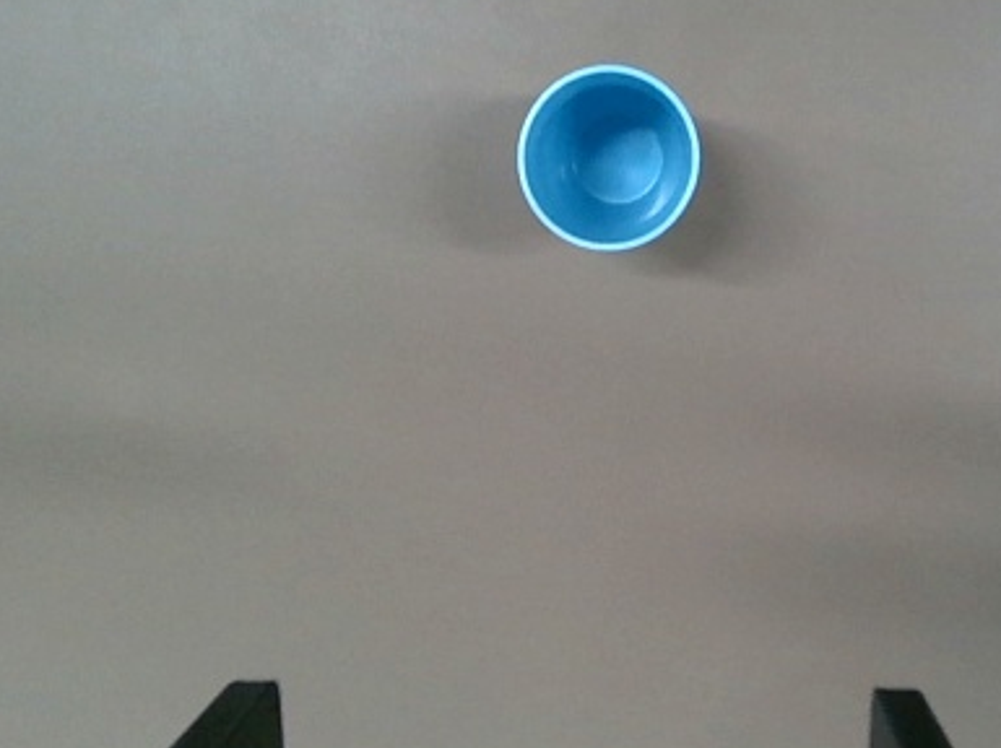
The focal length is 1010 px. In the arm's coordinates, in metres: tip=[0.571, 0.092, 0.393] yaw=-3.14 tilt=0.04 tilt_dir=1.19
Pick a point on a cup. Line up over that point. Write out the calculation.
Cup: at (607, 146)
Spot straight below the gripper: (635, 343)
Error right in the picture ≈ -0.014 m
Error up in the picture ≈ 0.106 m
Picture right, in the arm's axes = (cos(yaw), sin(yaw)) = (cos(-3.14), sin(-3.14)) = (-1.000, -0.002)
Picture up, in the arm's axes = (-sin(yaw), cos(yaw)) = (0.002, -1.000)
Move = error right × picture right + error up × picture up = -0.014 × (-1.000, -0.002) + 0.106 × (0.002, -1.000) = (0.014, -0.106) m
Goal = tip + move = (0.571, 0.092) + (0.014, -0.106) = (0.585, -0.014) m
Distance to move = √(0.014² + (-0.106)²) = 0.107 m
Lined up before moving (within 0.02 m)? 0.107 ≥ 0.02, so no
